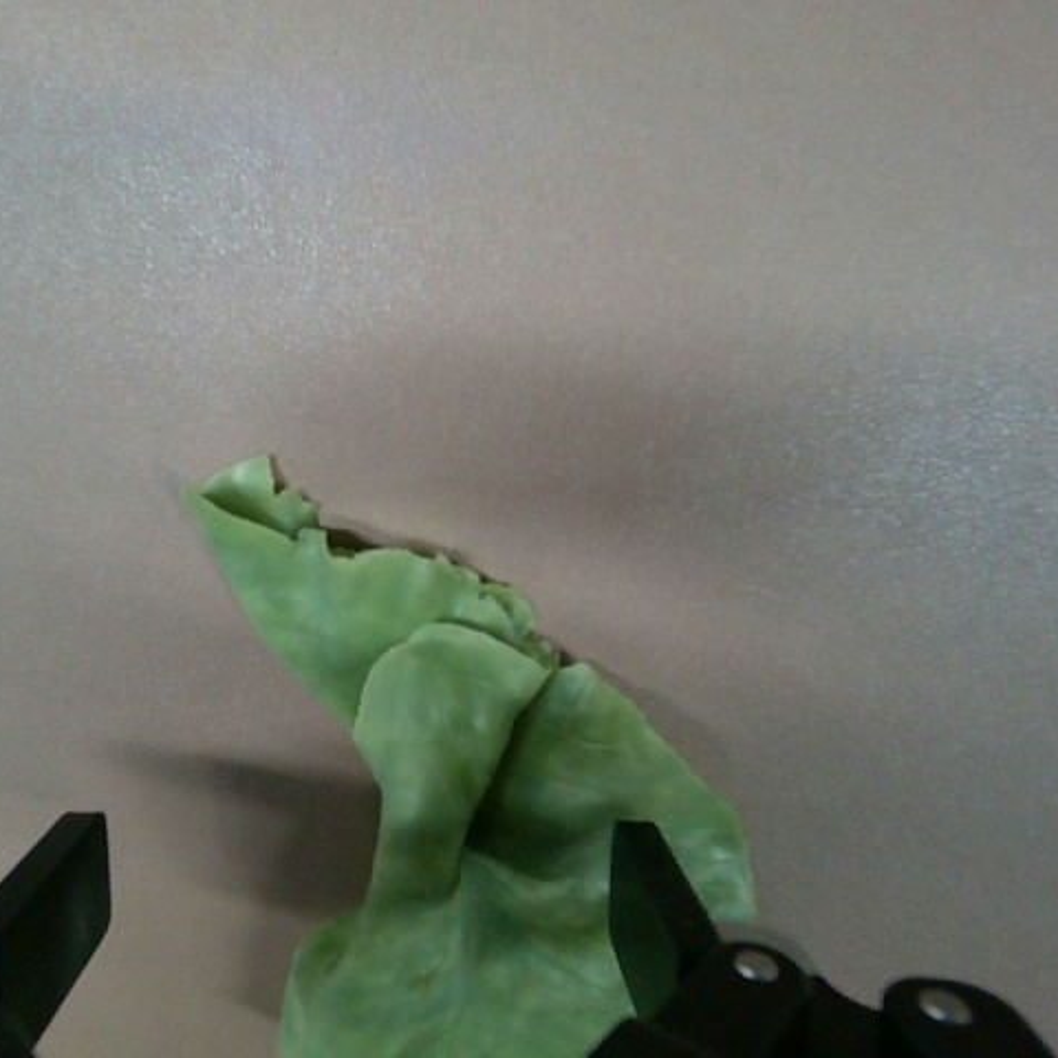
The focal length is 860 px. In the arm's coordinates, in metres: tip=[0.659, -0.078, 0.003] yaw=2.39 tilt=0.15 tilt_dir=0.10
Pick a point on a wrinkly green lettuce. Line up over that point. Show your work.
Wrinkly green lettuce: at (508, 759)
Where the gripper would land: (361, 861)
Error right in the picture ≈ 0.028 m
Error up in the picture ≈ 0.023 m
Picture right, in the arm's axes = (cos(yaw), sin(yaw)) = (cos(2.39), sin(2.39)) = (-0.731, 0.683)
Picture up, in the arm's axes = (-sin(yaw), cos(yaw)) = (-0.683, -0.731)
Move = error right · picture right + error up · picture up = 0.028 · (-0.731, 0.683) + 0.023 · (-0.683, -0.731) = (-0.036, 0.002) m
New position = tip + move = (0.659, -0.078) + (-0.036, 0.002) = (0.623, -0.076) m
Distance to move = √((-0.036)² + 0.002²) = 0.036 m
Lined up to begin with (within 0.02 m)? 0.036 ≥ 0.02, so no
